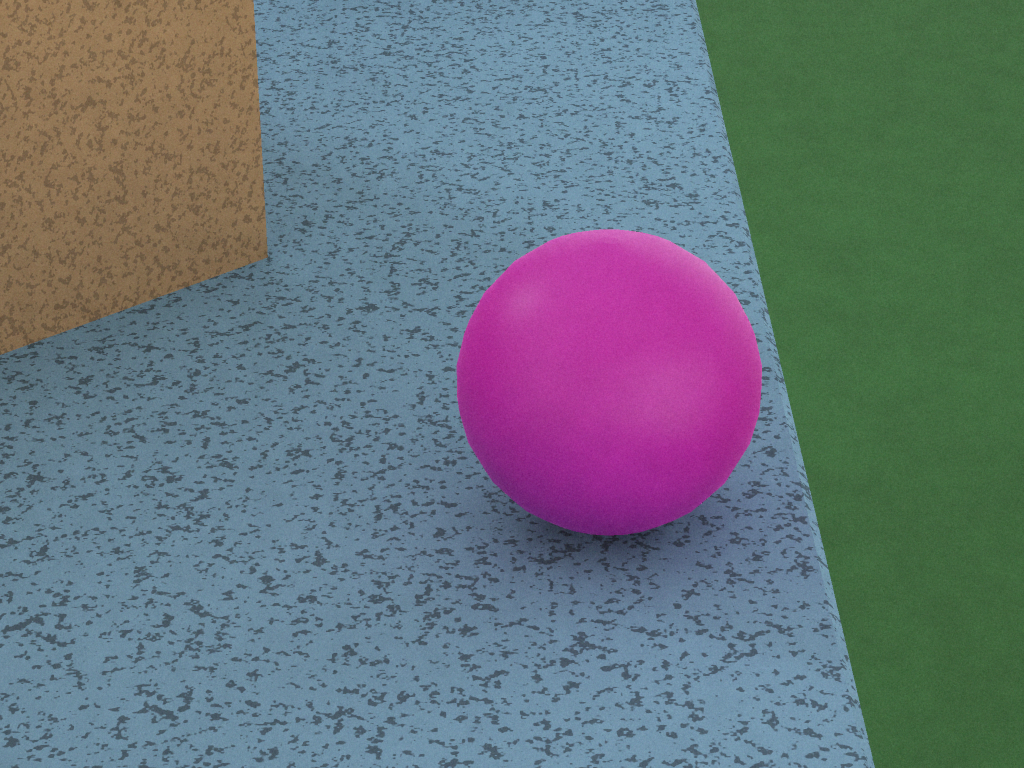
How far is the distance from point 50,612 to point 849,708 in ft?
0.47

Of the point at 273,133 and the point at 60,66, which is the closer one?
the point at 60,66

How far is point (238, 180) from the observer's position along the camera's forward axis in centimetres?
58.2

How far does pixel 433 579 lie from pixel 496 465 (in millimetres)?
24

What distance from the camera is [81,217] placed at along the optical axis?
55.3 centimetres

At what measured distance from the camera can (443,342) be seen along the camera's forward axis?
1.814 ft

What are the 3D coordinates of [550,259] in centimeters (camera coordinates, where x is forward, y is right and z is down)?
(45.6, 0.7, -2.2)

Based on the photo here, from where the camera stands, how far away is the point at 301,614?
451 millimetres

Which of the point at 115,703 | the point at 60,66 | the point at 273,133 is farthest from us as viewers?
the point at 273,133

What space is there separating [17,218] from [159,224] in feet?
0.13

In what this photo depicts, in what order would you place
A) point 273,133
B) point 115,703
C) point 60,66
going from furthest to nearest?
point 273,133 → point 60,66 → point 115,703

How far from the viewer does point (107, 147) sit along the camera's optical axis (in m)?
0.55

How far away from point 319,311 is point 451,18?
0.21 metres

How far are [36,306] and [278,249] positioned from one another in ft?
0.23

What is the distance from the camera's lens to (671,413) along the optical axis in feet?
1.46

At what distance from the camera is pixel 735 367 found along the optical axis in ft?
1.48

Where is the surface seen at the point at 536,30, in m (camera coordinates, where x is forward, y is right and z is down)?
(0.748, 0.007, -0.105)

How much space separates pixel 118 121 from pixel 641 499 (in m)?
0.17

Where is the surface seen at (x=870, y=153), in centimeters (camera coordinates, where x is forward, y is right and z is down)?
(319.7, 45.4, -29.2)

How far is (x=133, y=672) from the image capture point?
0.43 meters

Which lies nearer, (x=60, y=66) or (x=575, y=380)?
(x=575, y=380)

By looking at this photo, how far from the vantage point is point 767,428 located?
20.26 inches
